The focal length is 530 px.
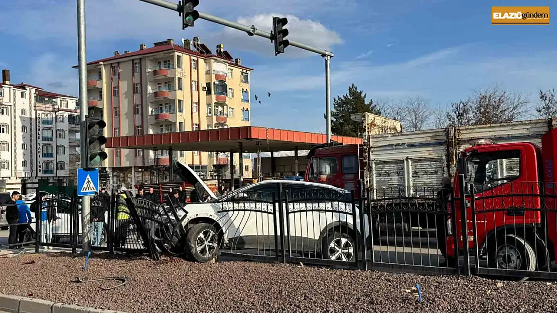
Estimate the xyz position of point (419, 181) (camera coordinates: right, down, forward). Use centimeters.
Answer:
(405, 71, 1514)

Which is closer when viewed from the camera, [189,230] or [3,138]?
[189,230]

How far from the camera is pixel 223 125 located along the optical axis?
7156 cm

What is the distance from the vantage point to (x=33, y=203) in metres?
13.0

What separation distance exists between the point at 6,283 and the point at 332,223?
5.46 meters

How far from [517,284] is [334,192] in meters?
3.01

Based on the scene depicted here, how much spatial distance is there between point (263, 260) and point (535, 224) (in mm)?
4386

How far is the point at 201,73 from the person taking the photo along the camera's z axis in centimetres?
7012

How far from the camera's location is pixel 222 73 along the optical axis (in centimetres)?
7181

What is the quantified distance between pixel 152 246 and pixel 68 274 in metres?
1.53

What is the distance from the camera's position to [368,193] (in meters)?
8.11

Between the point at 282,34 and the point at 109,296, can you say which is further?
the point at 282,34

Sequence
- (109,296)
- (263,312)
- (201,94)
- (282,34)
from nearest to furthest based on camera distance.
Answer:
(263,312), (109,296), (282,34), (201,94)

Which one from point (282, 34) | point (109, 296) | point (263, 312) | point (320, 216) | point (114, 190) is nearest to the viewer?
point (263, 312)

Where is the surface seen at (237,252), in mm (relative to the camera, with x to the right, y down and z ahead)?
(-767, 1784, 9734)

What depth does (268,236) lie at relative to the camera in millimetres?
9359

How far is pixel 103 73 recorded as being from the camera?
234ft

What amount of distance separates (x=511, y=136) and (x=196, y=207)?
833cm

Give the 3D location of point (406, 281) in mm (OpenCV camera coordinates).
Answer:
(1702, 1666, 7008)

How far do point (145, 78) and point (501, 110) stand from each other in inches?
1783

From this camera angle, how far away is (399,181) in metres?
15.5

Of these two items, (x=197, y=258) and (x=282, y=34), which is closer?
(x=197, y=258)

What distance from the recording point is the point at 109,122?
7181 cm
